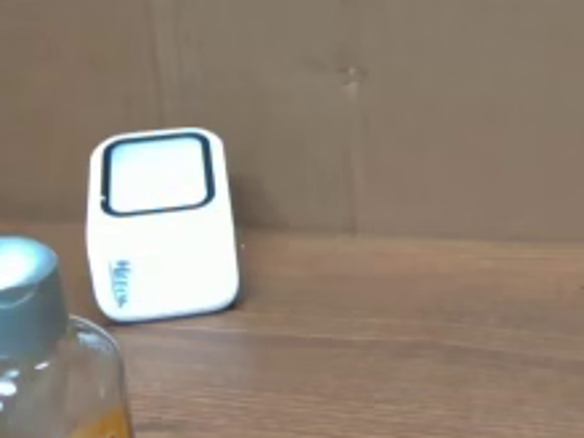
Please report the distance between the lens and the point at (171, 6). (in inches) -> Around 25.1 inches.
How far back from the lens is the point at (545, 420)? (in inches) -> Estimated at 16.4 inches.
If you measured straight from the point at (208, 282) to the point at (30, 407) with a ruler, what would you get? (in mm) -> About 294 millimetres, straight-line.
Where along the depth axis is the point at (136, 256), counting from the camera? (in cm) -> The point at (136, 256) sits about 53.5 centimetres away.
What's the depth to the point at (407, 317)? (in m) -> The depth is 0.529 metres.
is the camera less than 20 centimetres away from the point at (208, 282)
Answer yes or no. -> No.
